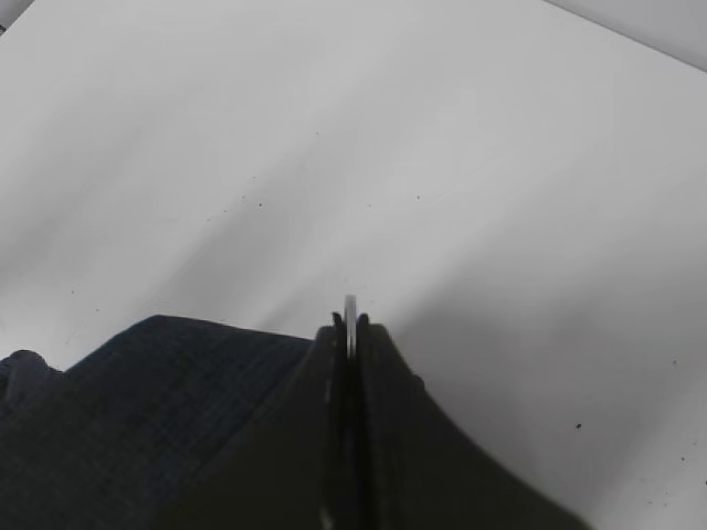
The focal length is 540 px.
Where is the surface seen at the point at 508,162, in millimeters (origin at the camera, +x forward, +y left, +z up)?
(318, -89, 48)

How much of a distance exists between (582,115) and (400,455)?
0.288 m

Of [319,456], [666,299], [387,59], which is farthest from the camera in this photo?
[387,59]

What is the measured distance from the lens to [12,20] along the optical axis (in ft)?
2.089

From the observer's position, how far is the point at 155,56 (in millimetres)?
490

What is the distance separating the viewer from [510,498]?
0.199 feet

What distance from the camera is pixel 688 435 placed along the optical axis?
0.774ft

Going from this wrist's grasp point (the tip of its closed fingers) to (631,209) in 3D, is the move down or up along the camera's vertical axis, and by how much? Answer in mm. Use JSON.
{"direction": "up", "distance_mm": 44}

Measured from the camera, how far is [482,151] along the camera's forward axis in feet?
1.071

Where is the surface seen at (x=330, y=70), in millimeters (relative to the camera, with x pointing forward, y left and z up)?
(401, 19, 129)

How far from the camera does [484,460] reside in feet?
0.230

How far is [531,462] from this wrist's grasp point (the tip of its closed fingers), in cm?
17.5

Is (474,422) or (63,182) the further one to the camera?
(63,182)

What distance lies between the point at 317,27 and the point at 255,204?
0.153m

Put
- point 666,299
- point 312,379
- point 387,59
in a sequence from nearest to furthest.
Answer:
point 312,379
point 666,299
point 387,59

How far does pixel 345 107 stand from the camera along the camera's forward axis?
15.02 inches

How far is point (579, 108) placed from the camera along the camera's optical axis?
0.313 metres

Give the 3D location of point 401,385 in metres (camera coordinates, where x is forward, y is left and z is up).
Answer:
(0.090, -0.008, -0.023)

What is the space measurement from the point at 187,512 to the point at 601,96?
0.318 m

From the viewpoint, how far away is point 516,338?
0.279 meters

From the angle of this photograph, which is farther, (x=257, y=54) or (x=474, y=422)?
(x=257, y=54)

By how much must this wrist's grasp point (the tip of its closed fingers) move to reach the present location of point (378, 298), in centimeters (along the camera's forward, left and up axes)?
(19.6, -1.4, -0.6)

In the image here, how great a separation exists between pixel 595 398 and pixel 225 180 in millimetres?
280

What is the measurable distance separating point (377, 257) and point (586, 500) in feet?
0.532

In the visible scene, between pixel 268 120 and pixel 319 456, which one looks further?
pixel 268 120

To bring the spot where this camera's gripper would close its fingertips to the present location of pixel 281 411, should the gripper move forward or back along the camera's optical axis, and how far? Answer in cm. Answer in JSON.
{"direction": "back", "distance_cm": 3.8}

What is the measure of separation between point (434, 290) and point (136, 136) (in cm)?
29.9
